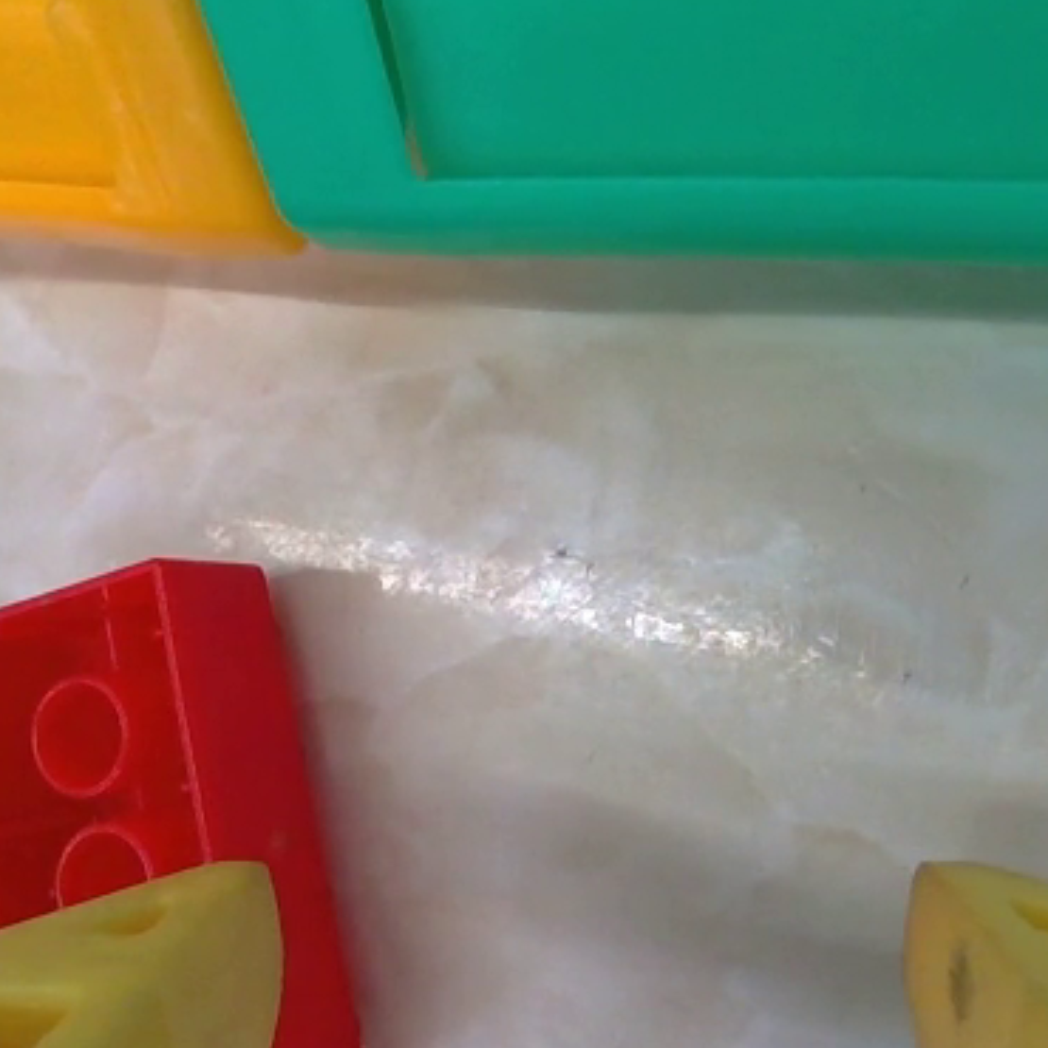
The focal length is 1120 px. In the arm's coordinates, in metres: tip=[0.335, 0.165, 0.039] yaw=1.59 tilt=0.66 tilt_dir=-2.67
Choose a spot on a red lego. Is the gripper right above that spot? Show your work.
Red lego: pixel (123, 701)
Where the gripper would land: (680, 857)
Gap right in the image: about -0.056 m
Gap up in the image: about 0.017 m
Image right, in the arm's axes = (cos(yaw), sin(yaw)) = (cos(1.59), sin(1.59)) = (-0.019, 1.000)
Image up, in the arm's axes = (-sin(yaw), cos(yaw)) = (-1.000, -0.019)
Move = gap right * image right + gap up * image up = -0.056 * (-0.019, 1.000) + 0.017 * (-1.000, -0.019) = (-0.016, -0.056) m
Target = tip + move = (0.335, 0.165) + (-0.016, -0.056) = (0.319, 0.109) m
Distance to move = sqrt((-0.016)^2 + (-0.056)^2) = 0.058 m
Lined up (within 0.02 m)? 0.058 >= 0.02, so no
